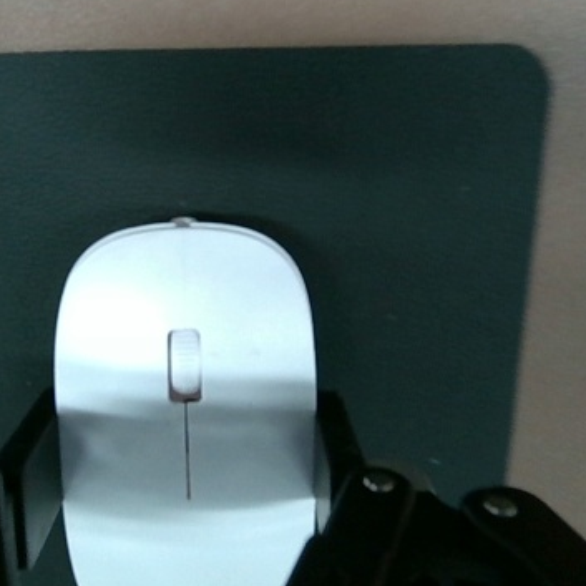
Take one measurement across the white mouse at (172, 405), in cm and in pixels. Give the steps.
True size ≈ 5.6 cm
Edges: (57, 405), (314, 405)
Apparent size = 314 - 57 = 257 px
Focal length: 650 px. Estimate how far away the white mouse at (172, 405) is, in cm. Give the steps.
Distance from the camera = focal length * true size / apparent size = 650 * 5.6 / 257 = 14.2 cm
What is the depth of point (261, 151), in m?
0.15
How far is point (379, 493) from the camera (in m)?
0.11
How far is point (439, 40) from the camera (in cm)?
14.2
